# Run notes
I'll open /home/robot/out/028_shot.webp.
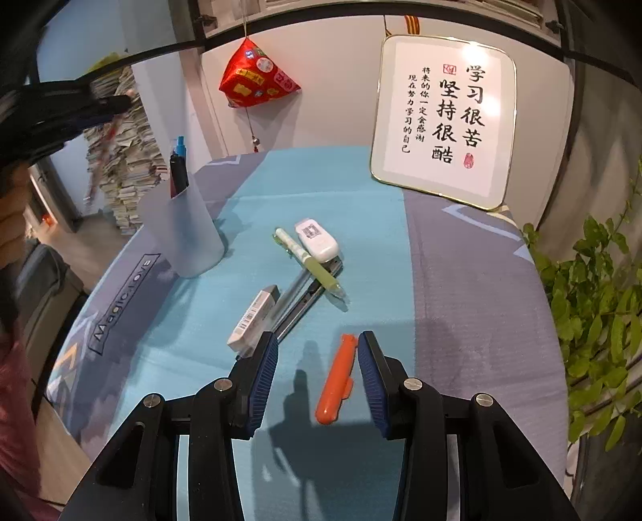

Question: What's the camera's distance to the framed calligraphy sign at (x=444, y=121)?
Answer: 24.4 cm

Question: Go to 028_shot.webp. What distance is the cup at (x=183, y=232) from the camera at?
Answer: 21.4 cm

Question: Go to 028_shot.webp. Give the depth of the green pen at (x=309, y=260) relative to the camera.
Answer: 21.5 cm

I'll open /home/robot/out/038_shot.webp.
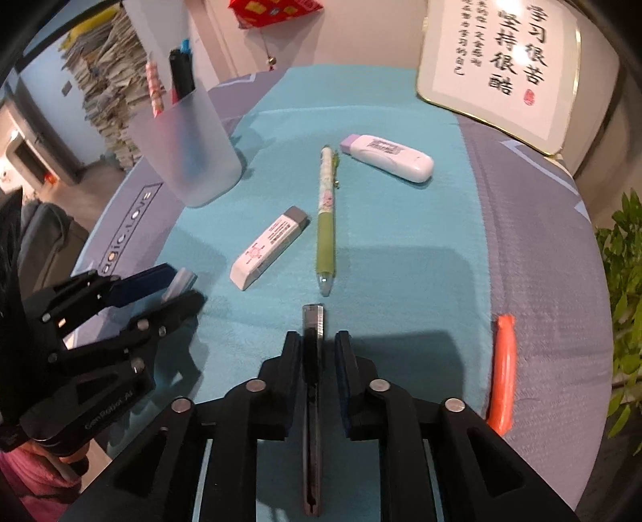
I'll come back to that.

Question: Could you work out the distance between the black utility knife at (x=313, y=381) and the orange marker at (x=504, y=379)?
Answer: 10.2 cm

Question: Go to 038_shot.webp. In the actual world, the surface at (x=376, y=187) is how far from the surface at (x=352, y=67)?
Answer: 29.7 cm

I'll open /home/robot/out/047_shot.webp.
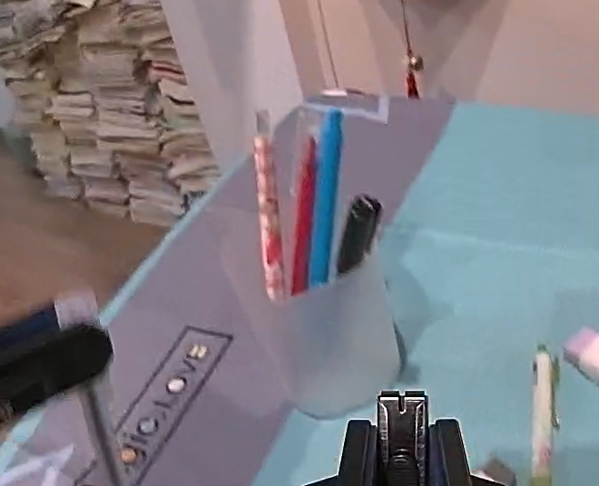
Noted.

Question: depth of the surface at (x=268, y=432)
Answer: 29.2 cm

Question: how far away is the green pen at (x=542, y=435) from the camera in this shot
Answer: 23.8 cm

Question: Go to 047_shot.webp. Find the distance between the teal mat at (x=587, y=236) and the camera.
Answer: 33.7 cm

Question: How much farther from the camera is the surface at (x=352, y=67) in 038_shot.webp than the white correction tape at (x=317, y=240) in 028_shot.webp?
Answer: 7.1 cm

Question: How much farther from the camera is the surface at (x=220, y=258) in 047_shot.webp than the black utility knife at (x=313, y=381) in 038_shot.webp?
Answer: 30.1 cm

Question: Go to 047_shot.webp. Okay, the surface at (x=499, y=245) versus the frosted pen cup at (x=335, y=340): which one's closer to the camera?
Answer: the frosted pen cup at (x=335, y=340)

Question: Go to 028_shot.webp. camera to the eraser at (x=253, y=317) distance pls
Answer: 18.9 cm

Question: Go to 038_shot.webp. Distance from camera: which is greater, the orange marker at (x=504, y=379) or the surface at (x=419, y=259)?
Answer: the surface at (x=419, y=259)

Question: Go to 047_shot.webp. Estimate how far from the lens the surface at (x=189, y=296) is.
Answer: 39.4 cm

